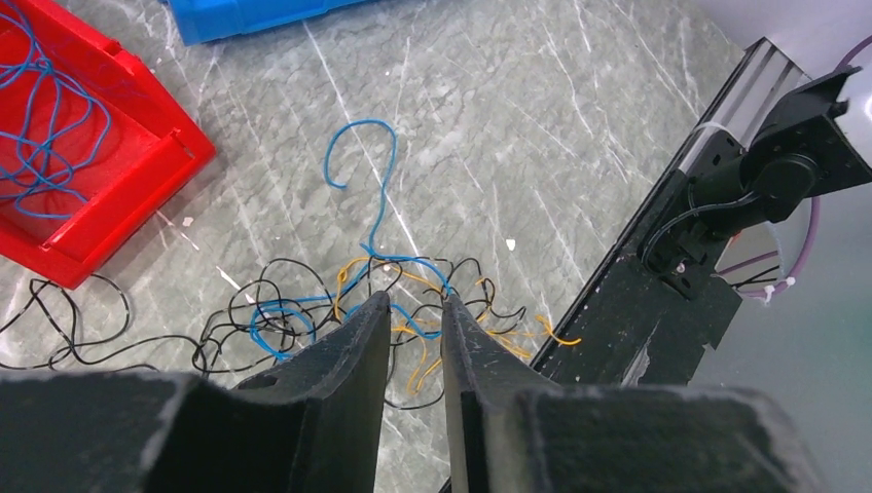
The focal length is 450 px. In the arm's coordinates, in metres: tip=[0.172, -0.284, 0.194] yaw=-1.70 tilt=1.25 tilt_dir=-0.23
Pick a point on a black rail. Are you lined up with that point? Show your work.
Black rail: at (658, 309)
Going straight down, the gripper lands at: (351, 356)
Gap right in the picture ~ 0.265 m
Gap up in the picture ~ 0.051 m
Picture right, in the arm's axes = (cos(yaw), sin(yaw)) = (cos(-1.70), sin(-1.70)) = (-0.129, -0.992)
Picture up, in the arm's axes = (-sin(yaw), cos(yaw)) = (0.992, -0.129)
Move = gap right * picture right + gap up * picture up = 0.265 * (-0.129, -0.992) + 0.051 * (0.992, -0.129) = (0.016, -0.269) m
Goal = tip + move = (0.172, -0.284) + (0.016, -0.269) = (0.188, -0.553) m
Distance to move = sqrt(0.016**2 + (-0.269)**2) = 0.269 m
Lined up (within 0.02 m)? 0.269 >= 0.02, so no
